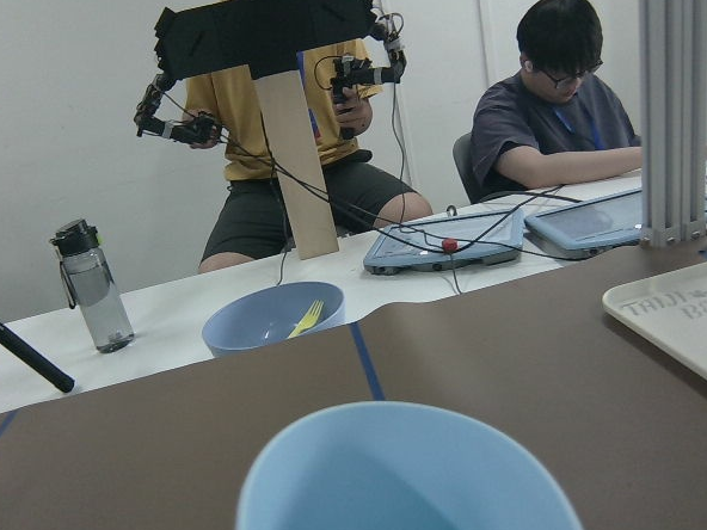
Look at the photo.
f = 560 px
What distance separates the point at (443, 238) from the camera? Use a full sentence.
Seen from the camera, the point at (443, 238) lies at a depth of 42.9 inches.
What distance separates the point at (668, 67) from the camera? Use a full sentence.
Seen from the camera, the point at (668, 67) lies at a depth of 23.4 inches.
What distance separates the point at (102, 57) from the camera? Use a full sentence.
Seen from the camera, the point at (102, 57) lies at a depth of 87.1 inches.
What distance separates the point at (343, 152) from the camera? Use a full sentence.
Seen from the camera, the point at (343, 152) lies at a depth of 65.8 inches.
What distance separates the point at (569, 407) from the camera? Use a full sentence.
Seen from the camera, the point at (569, 407) lies at a depth of 17.2 inches.
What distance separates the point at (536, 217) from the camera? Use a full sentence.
Seen from the camera, the point at (536, 217) lies at a depth of 43.7 inches.
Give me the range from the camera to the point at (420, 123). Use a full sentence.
Looking through the camera, the point at (420, 123) is about 99.8 inches away.
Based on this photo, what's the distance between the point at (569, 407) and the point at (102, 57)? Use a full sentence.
The point at (569, 407) and the point at (102, 57) sit about 91.6 inches from each other.
